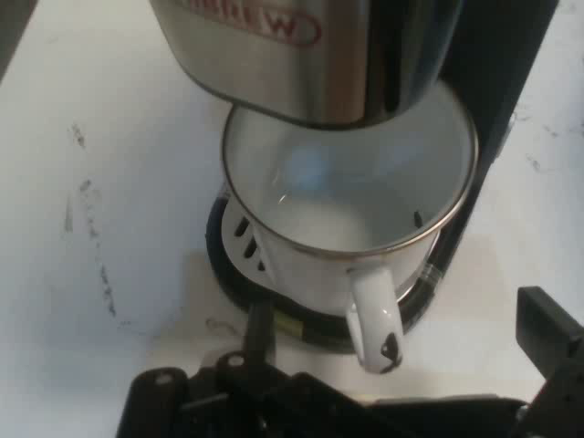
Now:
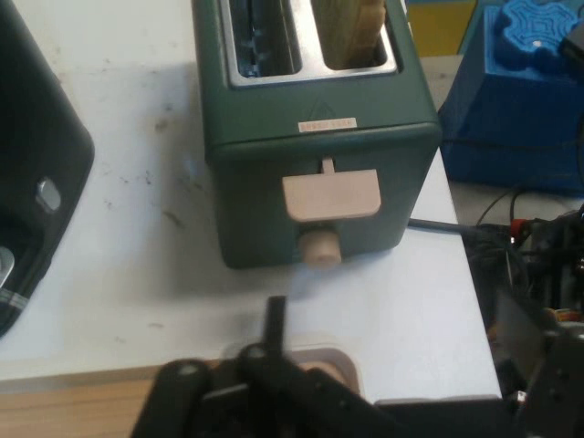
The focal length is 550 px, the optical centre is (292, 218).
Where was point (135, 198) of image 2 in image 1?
[571, 159]
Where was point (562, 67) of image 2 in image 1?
out of view
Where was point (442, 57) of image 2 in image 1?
out of view
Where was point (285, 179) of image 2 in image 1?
out of view
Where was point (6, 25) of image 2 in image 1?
out of view
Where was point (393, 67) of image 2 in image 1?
out of view
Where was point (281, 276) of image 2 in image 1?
out of view
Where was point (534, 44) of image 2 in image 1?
out of view
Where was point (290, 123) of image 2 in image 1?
out of view
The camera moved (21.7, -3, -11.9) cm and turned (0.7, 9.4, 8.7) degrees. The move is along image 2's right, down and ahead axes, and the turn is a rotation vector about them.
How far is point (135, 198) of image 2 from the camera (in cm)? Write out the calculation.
Match in image 1: (571, 159)
Lens distortion: small
With the camera's turn undone = (571, 159) rotated by (-0.7, -9.4, -8.7) degrees = (455, 137)
Shift in x = 455 - 135 = 320 px
Pixels from centre = 455 - 292 = 163 px
Depth = (focal length * move right - pixels from centre * move ahead) / shift = (550 * 21.7 - 163 * (-11.9)) / 320 = (11935 - (-1939.7)) / 320 = 13874.7 / 320 = 43.4 cm
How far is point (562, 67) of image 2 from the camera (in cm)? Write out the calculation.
Match in image 1: out of view, so can't triangulate
Depth by eye: about 82.6 cm
